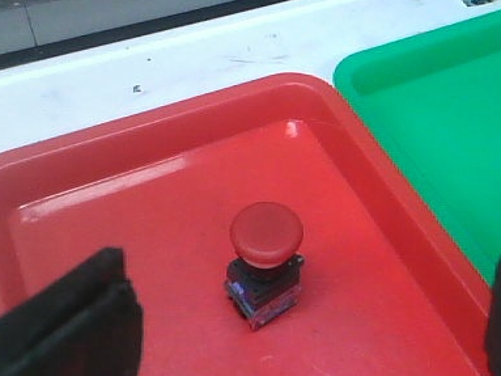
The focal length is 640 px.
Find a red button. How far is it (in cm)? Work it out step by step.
Pixel: (264, 232)
Opposite edges: (230, 235), (302, 235)
Apparent size = 302 - 230 = 72 px
Physical size ~ 3.7 cm
Depth = focal length * physical size / apparent size = 640 * 3.7 / 72 = 32.9 cm
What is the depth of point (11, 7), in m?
0.472
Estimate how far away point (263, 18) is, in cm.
57.9
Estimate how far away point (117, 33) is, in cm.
54.2
